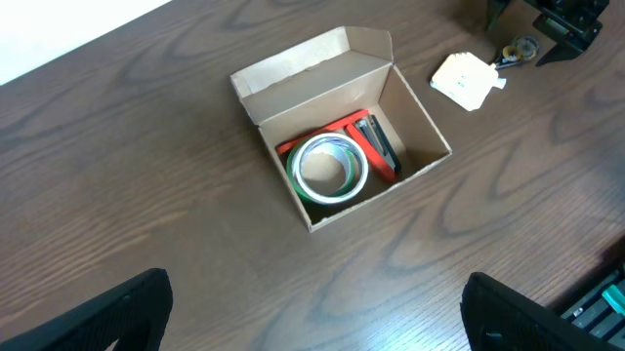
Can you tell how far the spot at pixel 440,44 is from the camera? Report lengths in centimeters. 52.9 cm.
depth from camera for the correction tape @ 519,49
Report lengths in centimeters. 51.2 cm.
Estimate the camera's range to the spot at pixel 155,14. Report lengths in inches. 21.6 in.
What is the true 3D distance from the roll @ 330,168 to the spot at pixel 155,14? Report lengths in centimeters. 41.3 cm.
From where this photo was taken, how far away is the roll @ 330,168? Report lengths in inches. 18.5 in.
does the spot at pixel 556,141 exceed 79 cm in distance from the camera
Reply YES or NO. NO.
